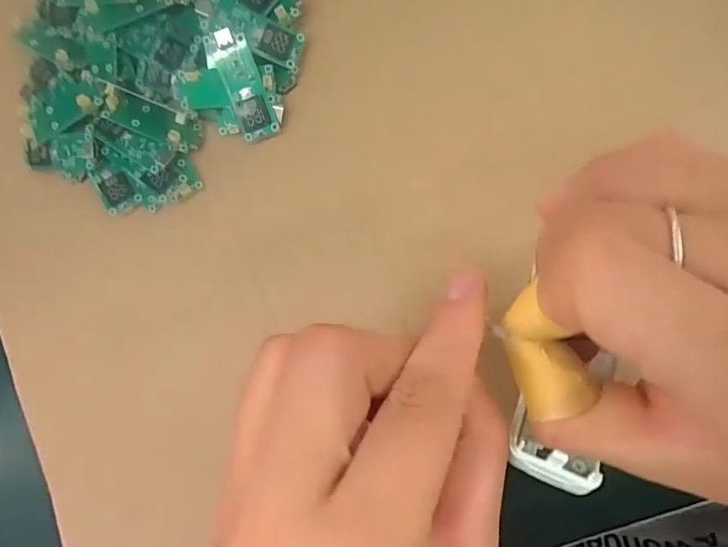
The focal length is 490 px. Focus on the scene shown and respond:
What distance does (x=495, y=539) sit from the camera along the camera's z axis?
0.124 meters

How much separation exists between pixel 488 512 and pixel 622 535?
0.555 ft

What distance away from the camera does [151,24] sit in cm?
25.8

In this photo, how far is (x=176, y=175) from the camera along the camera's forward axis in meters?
0.252

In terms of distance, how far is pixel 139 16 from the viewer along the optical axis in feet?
0.843

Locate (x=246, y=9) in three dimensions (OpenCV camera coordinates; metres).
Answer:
(-0.058, -0.130, 0.241)

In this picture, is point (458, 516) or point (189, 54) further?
point (189, 54)

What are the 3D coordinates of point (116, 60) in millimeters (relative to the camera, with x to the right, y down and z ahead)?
(-132, -113, 261)

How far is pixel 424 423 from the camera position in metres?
0.106

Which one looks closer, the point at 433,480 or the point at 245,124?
the point at 433,480

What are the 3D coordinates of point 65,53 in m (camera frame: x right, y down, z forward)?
(-0.165, -0.121, 0.270)

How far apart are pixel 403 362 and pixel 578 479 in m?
0.057

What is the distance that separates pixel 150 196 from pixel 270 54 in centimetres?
9.5

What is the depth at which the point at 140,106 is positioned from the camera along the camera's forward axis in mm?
256

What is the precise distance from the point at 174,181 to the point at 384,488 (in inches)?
8.05

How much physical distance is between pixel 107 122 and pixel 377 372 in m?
0.220

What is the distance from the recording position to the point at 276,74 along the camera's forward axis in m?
0.249

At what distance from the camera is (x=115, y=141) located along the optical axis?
0.255 meters

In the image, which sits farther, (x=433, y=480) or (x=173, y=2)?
(x=173, y=2)

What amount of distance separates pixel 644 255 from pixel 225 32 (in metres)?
0.217

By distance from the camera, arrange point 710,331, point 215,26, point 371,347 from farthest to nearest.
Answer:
point 215,26 > point 371,347 > point 710,331

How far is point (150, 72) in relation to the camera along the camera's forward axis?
0.257m

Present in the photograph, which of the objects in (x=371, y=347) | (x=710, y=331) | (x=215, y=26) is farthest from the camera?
(x=215, y=26)
